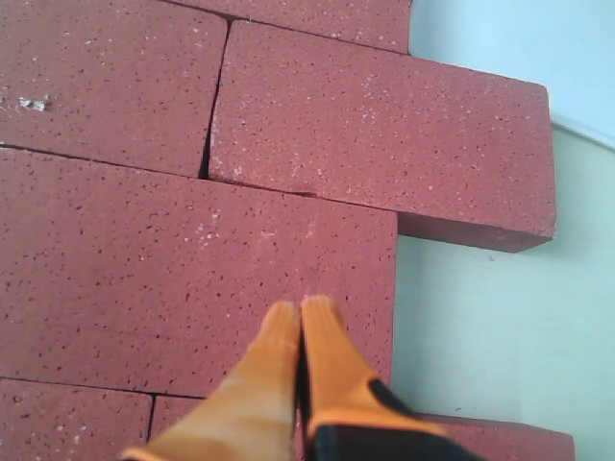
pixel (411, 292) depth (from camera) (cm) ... 34.2
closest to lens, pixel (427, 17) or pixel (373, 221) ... pixel (373, 221)
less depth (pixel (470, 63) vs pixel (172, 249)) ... pixel (172, 249)
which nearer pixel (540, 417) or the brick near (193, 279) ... brick near (193, 279)
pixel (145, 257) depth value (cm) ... 26.5
